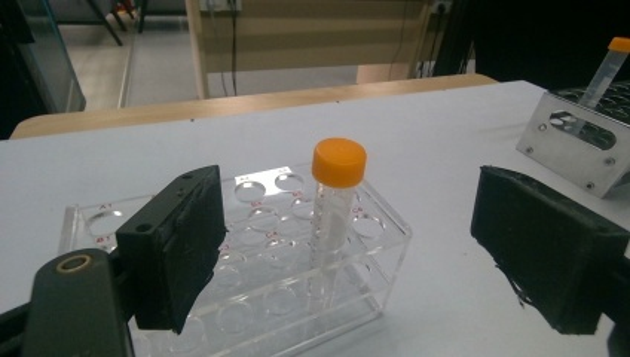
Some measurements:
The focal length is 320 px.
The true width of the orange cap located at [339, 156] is twenty millimetres.
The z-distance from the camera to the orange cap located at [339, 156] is one hundred twenty-four millimetres.
